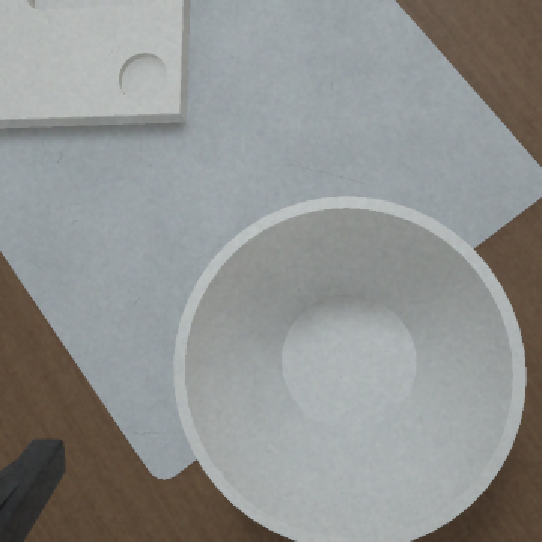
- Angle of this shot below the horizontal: 80°
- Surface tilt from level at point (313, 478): 67°
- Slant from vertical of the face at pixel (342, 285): 26°
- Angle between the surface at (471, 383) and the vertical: 23°
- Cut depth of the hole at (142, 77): 5 millimeters
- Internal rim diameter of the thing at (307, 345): 128 millimeters
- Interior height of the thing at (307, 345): 73 millimeters
